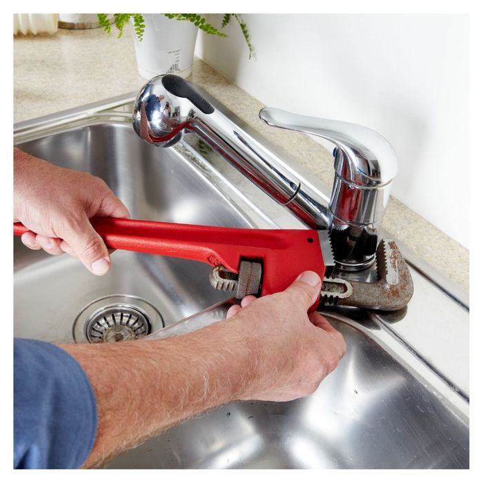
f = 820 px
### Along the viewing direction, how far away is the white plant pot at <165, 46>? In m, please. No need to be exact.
1.09

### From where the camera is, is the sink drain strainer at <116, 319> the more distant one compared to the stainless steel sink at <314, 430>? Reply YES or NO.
YES

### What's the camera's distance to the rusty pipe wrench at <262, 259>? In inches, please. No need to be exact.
32

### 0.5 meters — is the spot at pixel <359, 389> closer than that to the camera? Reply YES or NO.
NO

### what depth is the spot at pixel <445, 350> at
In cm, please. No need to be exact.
82

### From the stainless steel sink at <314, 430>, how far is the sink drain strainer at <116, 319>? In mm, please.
300

